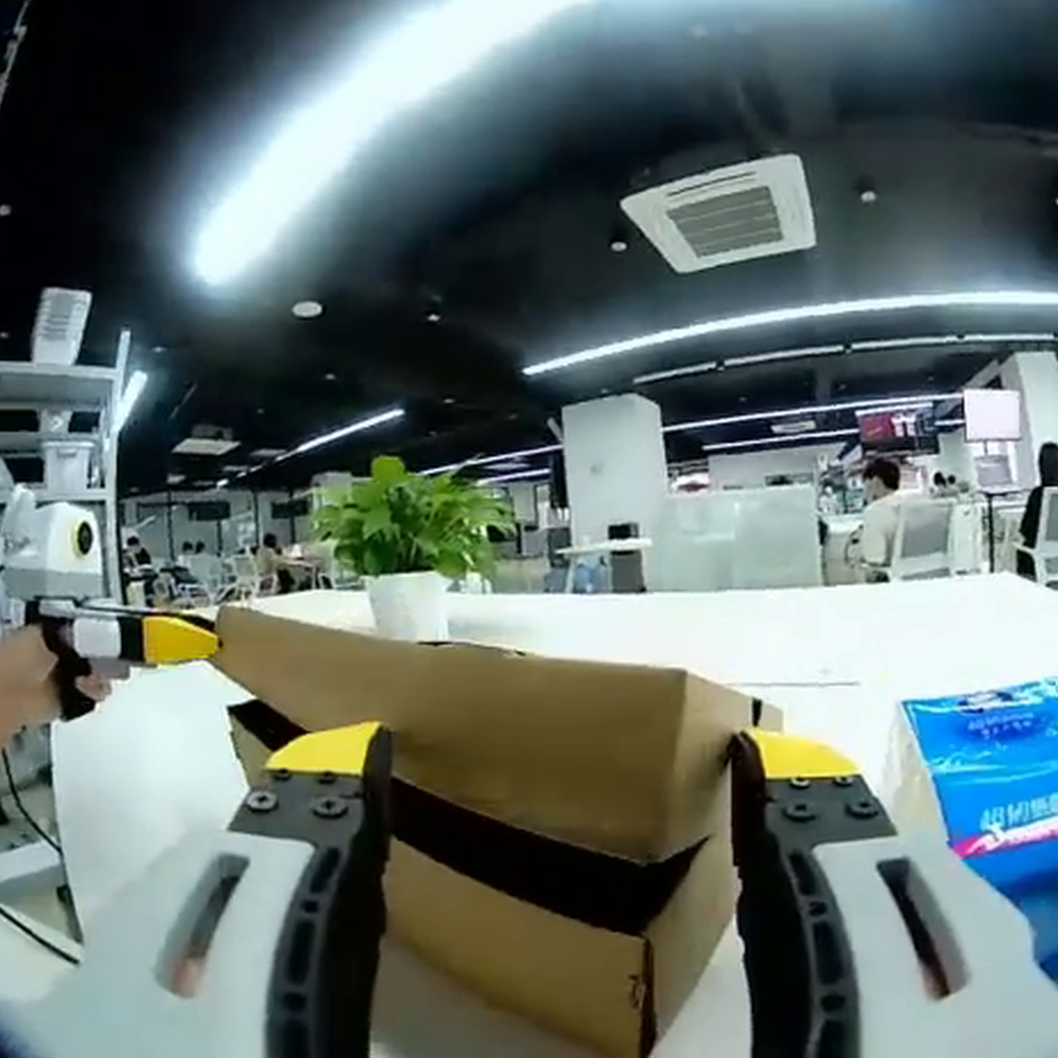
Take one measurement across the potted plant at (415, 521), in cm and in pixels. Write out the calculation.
Real size: about 25.5 cm
Edges: (369, 592), (447, 474)
Size in the image = sqrt((447 - 369)^2 + (592 - 474)^2) = 141 px
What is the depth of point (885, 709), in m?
0.33
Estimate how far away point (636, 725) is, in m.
0.09
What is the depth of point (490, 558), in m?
0.87
